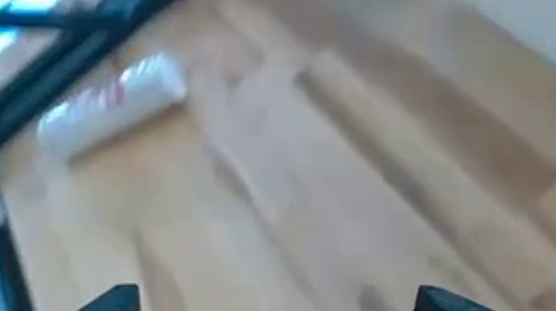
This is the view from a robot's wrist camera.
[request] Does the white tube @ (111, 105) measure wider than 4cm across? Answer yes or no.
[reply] yes
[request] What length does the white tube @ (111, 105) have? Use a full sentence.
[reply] Based on the photo, the length of the white tube @ (111, 105) is estimated at 16.7cm.
